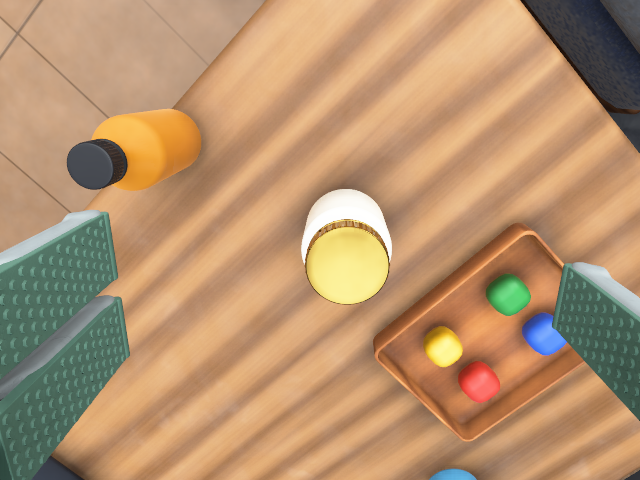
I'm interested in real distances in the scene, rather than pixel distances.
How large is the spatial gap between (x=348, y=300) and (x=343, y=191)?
0.346 ft

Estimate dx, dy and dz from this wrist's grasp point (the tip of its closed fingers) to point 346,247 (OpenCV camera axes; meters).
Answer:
(0.012, -0.014, 0.144)

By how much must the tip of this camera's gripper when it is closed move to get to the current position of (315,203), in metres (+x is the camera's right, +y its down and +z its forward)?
(-0.010, -0.051, 0.230)

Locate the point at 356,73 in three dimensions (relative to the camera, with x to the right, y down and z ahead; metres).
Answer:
(0.030, -0.136, 0.378)

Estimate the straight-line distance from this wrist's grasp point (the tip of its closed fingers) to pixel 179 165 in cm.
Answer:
22.5

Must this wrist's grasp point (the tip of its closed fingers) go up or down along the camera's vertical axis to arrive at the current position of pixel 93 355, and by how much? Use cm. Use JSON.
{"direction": "down", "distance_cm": 2.1}

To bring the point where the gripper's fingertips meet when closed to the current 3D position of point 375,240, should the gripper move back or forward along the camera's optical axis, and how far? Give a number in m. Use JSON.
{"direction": "forward", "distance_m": 0.142}

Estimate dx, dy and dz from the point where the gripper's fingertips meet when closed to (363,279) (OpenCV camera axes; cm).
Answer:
(2.5, 0.9, 15.1)

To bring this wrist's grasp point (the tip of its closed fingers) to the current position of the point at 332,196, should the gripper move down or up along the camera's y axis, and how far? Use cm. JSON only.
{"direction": "up", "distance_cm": 5.5}

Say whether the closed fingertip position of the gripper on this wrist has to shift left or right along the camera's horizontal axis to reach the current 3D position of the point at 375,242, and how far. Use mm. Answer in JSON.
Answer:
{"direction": "right", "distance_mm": 32}

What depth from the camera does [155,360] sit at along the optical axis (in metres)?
0.473

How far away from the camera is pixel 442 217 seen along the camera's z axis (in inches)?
16.29

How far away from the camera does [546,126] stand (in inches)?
15.18

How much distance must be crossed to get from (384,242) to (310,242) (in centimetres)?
5.6

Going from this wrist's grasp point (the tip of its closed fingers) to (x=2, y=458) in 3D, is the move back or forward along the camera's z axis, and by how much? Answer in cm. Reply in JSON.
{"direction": "back", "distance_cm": 5.6}

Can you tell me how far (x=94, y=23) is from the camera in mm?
1116

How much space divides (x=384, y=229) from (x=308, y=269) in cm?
6.7

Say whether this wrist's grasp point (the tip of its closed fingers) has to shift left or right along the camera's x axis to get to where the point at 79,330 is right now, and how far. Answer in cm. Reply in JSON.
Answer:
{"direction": "left", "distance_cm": 8.6}

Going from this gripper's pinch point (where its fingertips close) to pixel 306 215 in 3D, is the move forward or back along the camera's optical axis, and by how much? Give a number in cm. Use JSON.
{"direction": "forward", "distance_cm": 24.3}

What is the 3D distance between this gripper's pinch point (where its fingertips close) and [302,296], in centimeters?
27.2
